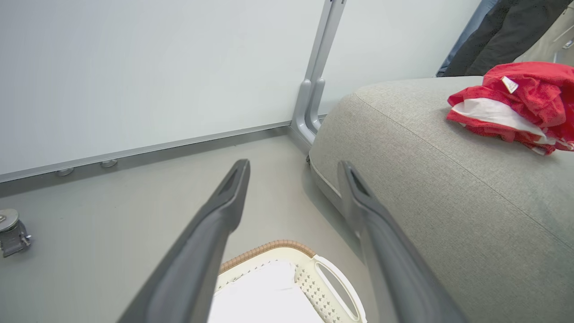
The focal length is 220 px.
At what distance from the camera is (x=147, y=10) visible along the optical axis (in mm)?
384

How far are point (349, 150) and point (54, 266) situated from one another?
617 millimetres

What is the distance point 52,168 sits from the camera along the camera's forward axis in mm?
453

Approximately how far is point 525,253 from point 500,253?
0.093 feet

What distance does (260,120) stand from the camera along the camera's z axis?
71.6cm

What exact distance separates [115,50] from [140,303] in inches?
19.75

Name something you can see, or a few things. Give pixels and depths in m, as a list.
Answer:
- seat [448,179]: 0.347 m

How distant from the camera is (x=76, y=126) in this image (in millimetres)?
433

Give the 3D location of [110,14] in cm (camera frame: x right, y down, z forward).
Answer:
(-30.4, -23.9, 35.9)

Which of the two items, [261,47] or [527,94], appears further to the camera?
[261,47]

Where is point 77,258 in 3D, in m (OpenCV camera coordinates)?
(-0.405, 0.202, 0.398)

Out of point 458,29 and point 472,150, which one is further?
point 458,29

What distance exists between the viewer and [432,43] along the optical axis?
102.0 cm

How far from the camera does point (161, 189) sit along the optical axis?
55.6 centimetres

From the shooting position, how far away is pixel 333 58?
73.2 cm

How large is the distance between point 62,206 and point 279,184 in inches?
20.38

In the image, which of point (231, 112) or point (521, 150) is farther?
point (231, 112)

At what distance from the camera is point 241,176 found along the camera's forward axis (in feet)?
0.30
